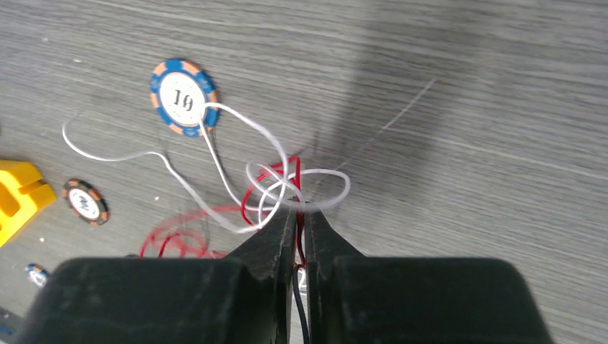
How far are the surface at (162, 213) and the surface at (44, 216) from each other?
(A) 13.8 cm
(B) 129.7 cm
(C) 61.4 cm
(D) 29.1 cm
A

Which of the surface at (44, 216) and the surface at (485, 190) is the camera farther from?
(A) the surface at (44, 216)
(B) the surface at (485, 190)
A

Find the real distance, not the image one, between the surface at (485, 190) and the surface at (351, 199).
(A) 3.6 cm
(B) 6.0 cm
B

Compute the depth of the surface at (162, 213) in camera coordinates.
(A) 21.1 cm
(B) 45.5 cm
A

distance camera the surface at (323, 152)
(A) 15.0 cm
(B) 30.1 cm
(C) 121.4 cm
(D) 60.5 cm
A

